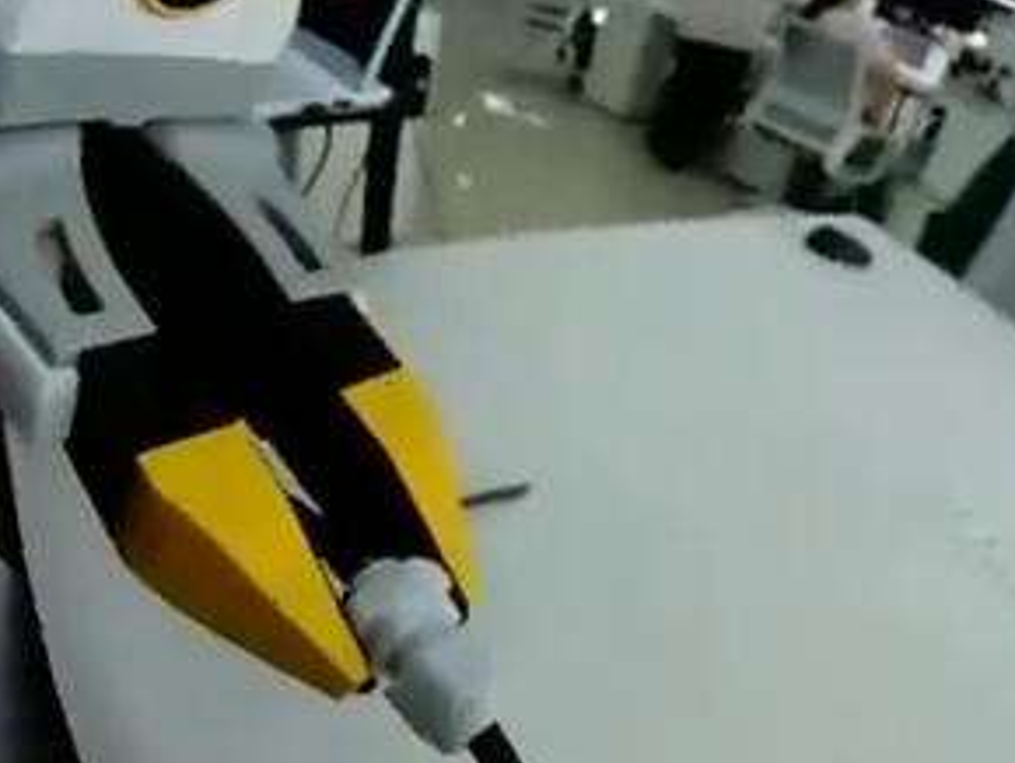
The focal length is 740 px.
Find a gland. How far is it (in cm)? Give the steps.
Position in the image: (418, 635)
Endpoints: (395, 562), (458, 752)
Size in pixels = sqrt((458 - 395)^2 + (752 - 562)^2) = 200 px
Physical size ≈ 3.1 cm
Distance from the camera = focal length * physical size / size in pixels = 740 * 3.1 / 200 = 11.5 cm
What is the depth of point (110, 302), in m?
0.109
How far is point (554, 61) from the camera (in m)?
4.069
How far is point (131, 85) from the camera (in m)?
0.120
